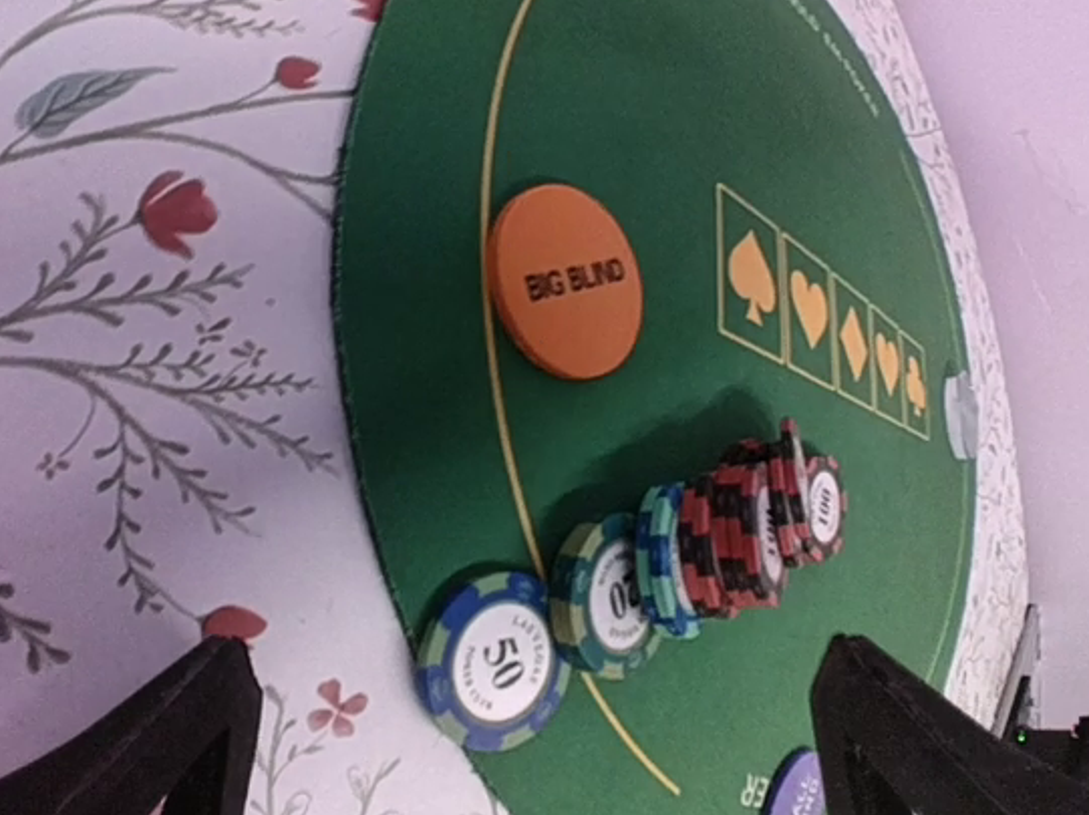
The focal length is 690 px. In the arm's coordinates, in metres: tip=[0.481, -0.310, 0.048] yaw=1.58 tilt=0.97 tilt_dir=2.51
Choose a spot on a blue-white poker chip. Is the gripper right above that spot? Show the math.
Blue-white poker chip: pixel (492, 677)
Going straight down, the gripper lands at: (401, 644)
Gap right in the picture ≈ 0.020 m
Gap up in the picture ≈ -0.008 m
Picture right, in the arm's axes = (cos(yaw), sin(yaw)) = (cos(1.58), sin(1.58)) = (-0.009, 1.000)
Picture up, in the arm's axes = (-sin(yaw), cos(yaw)) = (-1.000, -0.009)
Move = gap right × picture right + gap up × picture up = 0.020 × (-0.009, 1.000) + (-0.008) × (-1.000, -0.009) = (0.008, 0.020) m
Target = tip + move = (0.481, -0.310) + (0.008, 0.020) = (0.489, -0.290) m
Length of the move = √(0.008² + 0.020²) = 0.022 m
Lined up (within 0.02 m)? 0.022 ≥ 0.02, so no
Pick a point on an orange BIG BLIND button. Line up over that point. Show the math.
Orange BIG BLIND button: pixel (564, 274)
Going straight down, the gripper lands at: (401, 644)
Gap right in the picture ≈ 0.039 m
Gap up in the picture ≈ 0.084 m
Picture right, in the arm's axes = (cos(yaw), sin(yaw)) = (cos(1.58), sin(1.58)) = (-0.009, 1.000)
Picture up, in the arm's axes = (-sin(yaw), cos(yaw)) = (-1.000, -0.009)
Move = gap right × picture right + gap up × picture up = 0.039 × (-0.009, 1.000) + 0.084 × (-1.000, -0.009) = (-0.084, 0.038) m
Target = tip + move = (0.481, -0.310) + (-0.084, 0.038) = (0.397, -0.272) m
Length of the move = √((-0.084)² + 0.038²) = 0.092 m
Lined up before the move (within 0.02 m)? 0.092 ≥ 0.02, so no
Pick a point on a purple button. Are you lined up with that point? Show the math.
Purple button: pixel (796, 775)
Going straight down, the gripper lands at: (401, 644)
Gap right in the picture ≈ 0.157 m
Gap up in the picture ≈ -0.074 m
Picture right, in the arm's axes = (cos(yaw), sin(yaw)) = (cos(1.58), sin(1.58)) = (-0.009, 1.000)
Picture up, in the arm's axes = (-sin(yaw), cos(yaw)) = (-1.000, -0.009)
Move = gap right × picture right + gap up × picture up = 0.157 × (-0.009, 1.000) + (-0.074) × (-1.000, -0.009) = (0.073, 0.158) m
Target = tip + move = (0.481, -0.310) + (0.073, 0.158) = (0.554, -0.152) m
Length of the move = √(0.073² + 0.158²) = 0.174 m
Lined up (within 0.02 m)? 0.174 ≥ 0.02, so no
